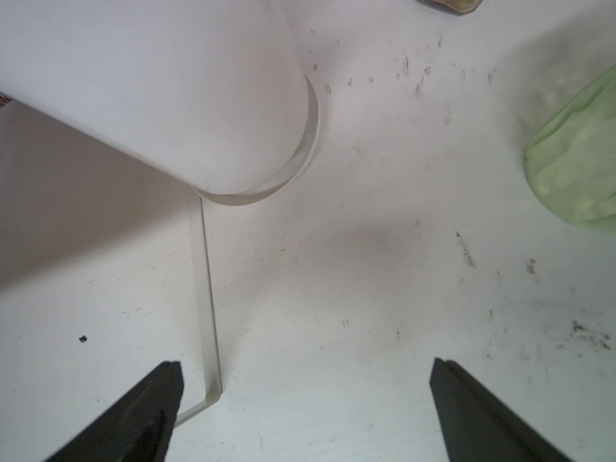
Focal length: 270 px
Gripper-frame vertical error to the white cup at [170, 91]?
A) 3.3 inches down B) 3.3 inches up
B) 3.3 inches up
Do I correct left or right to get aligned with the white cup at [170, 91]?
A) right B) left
B) left
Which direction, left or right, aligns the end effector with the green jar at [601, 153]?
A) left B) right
B) right
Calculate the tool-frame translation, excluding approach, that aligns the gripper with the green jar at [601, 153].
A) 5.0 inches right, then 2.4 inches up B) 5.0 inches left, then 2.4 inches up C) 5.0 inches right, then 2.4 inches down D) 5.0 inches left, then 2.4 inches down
A) 5.0 inches right, then 2.4 inches up
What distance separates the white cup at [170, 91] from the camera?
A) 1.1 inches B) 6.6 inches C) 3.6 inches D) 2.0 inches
C) 3.6 inches
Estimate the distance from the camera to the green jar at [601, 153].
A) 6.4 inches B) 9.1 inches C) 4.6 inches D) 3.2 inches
C) 4.6 inches
